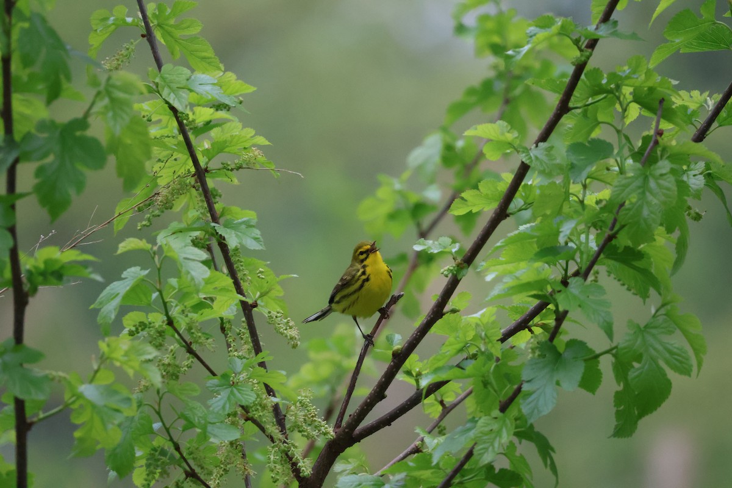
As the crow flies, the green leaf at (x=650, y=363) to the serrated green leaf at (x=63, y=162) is 52.3 centimetres.
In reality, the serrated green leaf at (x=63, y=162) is 7.7 centimetres wide.
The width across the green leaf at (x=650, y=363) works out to 6.2 centimetres.
